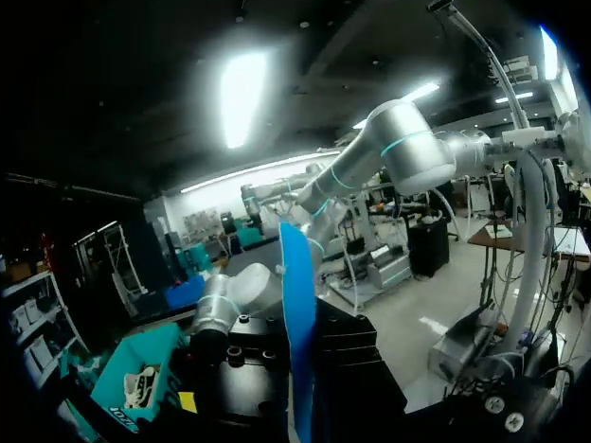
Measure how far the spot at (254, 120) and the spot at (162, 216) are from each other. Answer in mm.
About 4193 mm.

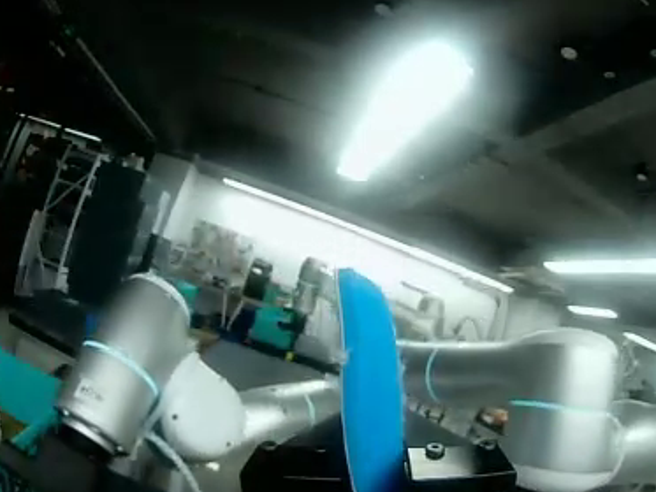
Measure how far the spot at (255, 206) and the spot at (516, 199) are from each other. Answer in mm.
About 4142 mm.

